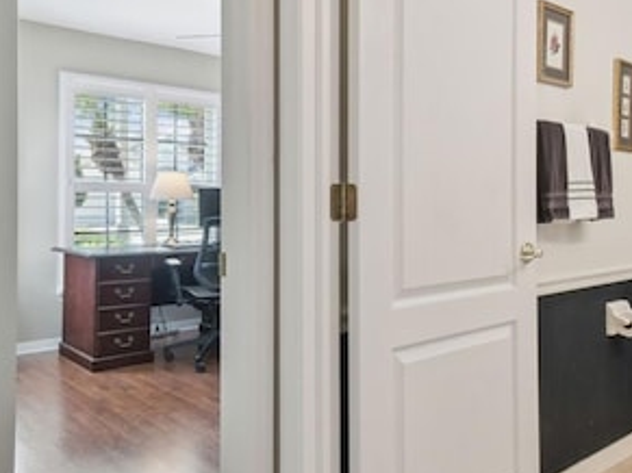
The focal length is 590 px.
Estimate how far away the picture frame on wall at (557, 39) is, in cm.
217.2
